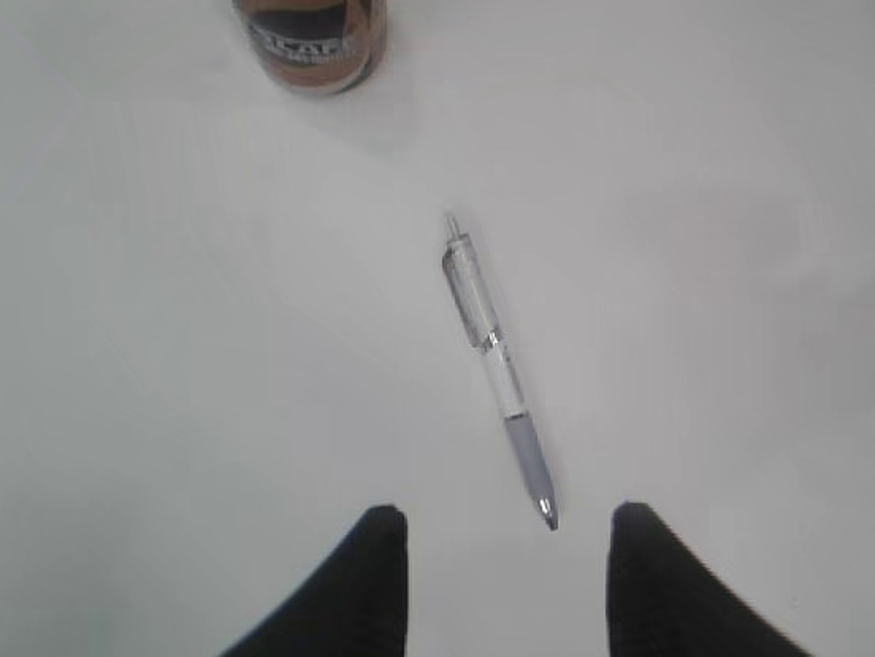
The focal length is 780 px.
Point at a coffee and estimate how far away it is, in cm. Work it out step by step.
Position in the image: (320, 46)
Endpoints: (254, 46), (382, 46)
Size in the image = 382 - 254 = 128 px
True size ~ 5.0 cm
Distance = focal length * true size / size in the image = 780 * 5.0 / 128 = 30.5 cm
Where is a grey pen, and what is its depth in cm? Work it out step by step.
Position in the image: (460, 265)
Endpoints: (447, 223), (548, 525)
Size in the image = sqrt((548 - 447)**2 + (525 - 223)**2) = 318 px
True size ~ 14.4 cm
Distance = focal length * true size / size in the image = 780 * 14.4 / 318 = 35.3 cm
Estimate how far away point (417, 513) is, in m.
0.349
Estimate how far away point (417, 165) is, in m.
0.349
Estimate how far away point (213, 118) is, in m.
0.337
